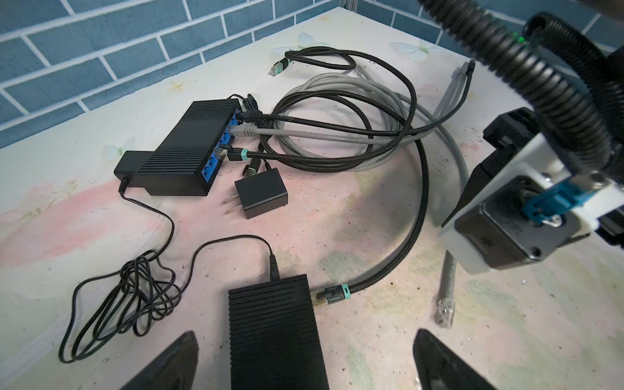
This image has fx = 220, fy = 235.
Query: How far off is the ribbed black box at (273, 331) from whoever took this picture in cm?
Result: Around 16.7 centimeters
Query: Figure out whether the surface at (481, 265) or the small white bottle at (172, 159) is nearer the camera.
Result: Small white bottle not visible
